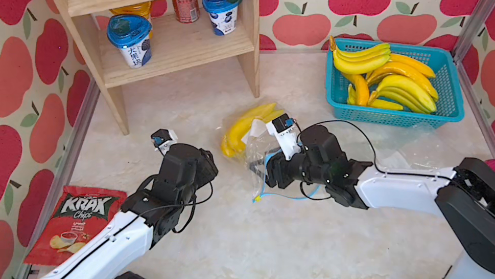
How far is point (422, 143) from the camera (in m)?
0.984
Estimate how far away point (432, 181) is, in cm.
53.7
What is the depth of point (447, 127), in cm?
101.1
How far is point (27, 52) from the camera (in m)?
0.885
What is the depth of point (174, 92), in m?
1.131
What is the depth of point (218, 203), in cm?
92.0
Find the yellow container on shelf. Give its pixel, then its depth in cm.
(142, 9), 89.3 cm
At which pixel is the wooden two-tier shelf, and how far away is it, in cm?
(177, 47), 95.5 cm
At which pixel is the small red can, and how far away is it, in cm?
(187, 6), 95.4 cm
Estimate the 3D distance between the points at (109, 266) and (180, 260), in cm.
35.9
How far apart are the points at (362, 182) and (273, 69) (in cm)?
60.7
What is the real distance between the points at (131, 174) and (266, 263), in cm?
40.8
